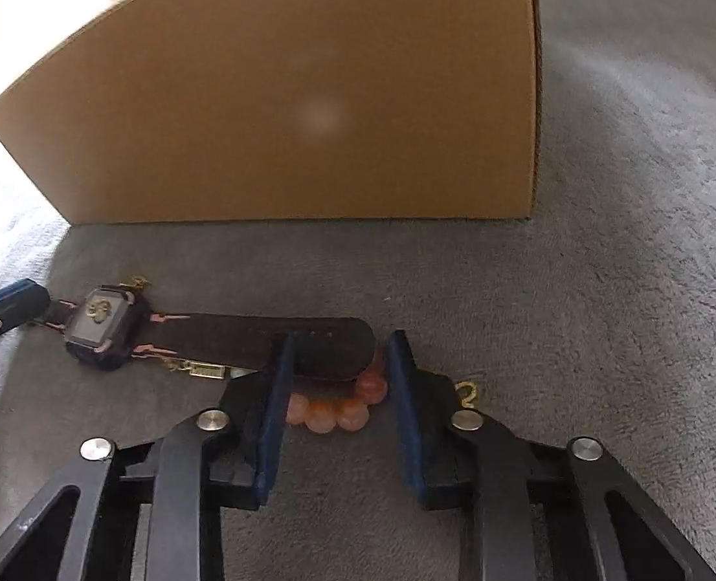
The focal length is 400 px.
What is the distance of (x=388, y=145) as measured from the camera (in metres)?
0.118

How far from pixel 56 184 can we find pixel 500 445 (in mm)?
259

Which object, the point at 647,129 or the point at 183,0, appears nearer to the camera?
the point at 183,0

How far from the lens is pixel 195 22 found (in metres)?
0.088

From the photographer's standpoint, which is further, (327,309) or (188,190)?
(188,190)

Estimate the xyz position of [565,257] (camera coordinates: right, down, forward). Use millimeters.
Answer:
(68, -10, 117)

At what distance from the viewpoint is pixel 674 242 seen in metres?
0.105

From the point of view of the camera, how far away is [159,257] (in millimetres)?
176

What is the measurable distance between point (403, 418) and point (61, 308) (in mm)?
193

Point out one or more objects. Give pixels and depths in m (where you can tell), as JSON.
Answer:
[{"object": "pink beaded bracelet", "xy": [335, 413]}, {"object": "little gold clasp", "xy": [205, 371], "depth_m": 0.133}, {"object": "small gold hook", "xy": [467, 393]}, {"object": "watch", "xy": [101, 322], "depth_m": 0.149}]

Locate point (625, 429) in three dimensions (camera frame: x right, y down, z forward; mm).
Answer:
(70, 39, 84)

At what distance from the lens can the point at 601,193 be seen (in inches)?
4.95

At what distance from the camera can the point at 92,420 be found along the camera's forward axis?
0.433 feet

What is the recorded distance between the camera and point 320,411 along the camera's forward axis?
11.1cm

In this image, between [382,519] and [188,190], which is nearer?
[382,519]

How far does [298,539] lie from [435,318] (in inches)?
3.02

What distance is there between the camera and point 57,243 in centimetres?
21.9

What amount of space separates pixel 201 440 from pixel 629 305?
0.120 meters
